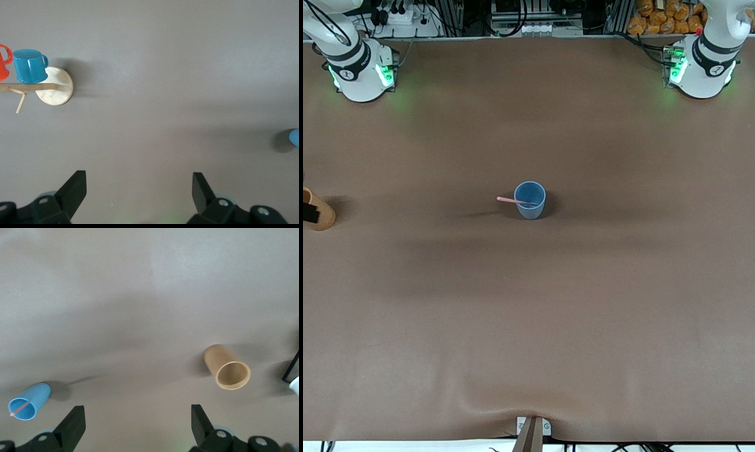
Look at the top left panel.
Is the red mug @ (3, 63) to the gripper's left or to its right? left
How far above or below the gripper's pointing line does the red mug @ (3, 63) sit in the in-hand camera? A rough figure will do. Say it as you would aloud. up: fifteen centimetres
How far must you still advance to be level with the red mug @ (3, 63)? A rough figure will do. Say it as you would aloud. twenty-two centimetres
